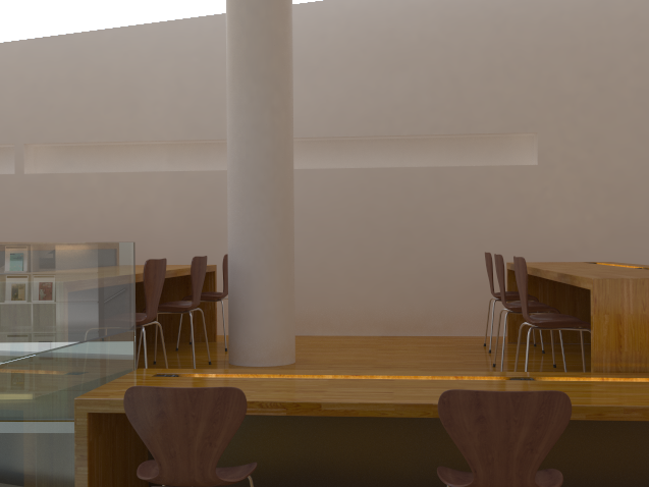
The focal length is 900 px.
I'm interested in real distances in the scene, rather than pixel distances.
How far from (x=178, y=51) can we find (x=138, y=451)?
4648 mm

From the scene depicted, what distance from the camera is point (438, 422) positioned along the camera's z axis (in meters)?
3.71

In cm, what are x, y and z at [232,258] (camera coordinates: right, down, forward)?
(-58, 9, 568)

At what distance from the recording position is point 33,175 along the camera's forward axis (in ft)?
25.3

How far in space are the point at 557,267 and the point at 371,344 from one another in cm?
184

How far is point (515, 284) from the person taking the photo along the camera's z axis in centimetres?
683

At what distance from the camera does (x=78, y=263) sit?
3.86 metres

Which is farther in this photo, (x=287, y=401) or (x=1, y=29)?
(x=1, y=29)

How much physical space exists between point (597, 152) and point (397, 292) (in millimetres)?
1945

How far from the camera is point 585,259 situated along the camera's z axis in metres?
7.29

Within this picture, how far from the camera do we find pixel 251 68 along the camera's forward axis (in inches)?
221

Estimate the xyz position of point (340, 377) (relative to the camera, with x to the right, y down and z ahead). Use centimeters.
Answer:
(6, 54, 363)

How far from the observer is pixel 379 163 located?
25.1 feet

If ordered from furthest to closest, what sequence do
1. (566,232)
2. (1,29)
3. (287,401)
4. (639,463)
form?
(1,29)
(566,232)
(639,463)
(287,401)

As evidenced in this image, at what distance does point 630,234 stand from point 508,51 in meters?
1.76

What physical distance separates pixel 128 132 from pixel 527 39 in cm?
337

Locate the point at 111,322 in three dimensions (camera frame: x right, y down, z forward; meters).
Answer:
(-0.92, 0.34, 3.86)

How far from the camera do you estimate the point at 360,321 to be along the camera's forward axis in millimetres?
7447

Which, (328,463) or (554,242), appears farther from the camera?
(554,242)

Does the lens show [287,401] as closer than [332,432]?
Yes

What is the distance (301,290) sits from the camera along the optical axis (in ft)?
24.6

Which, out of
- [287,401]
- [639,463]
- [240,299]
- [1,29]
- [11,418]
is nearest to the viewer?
[11,418]

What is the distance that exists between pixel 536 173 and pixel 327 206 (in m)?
1.70
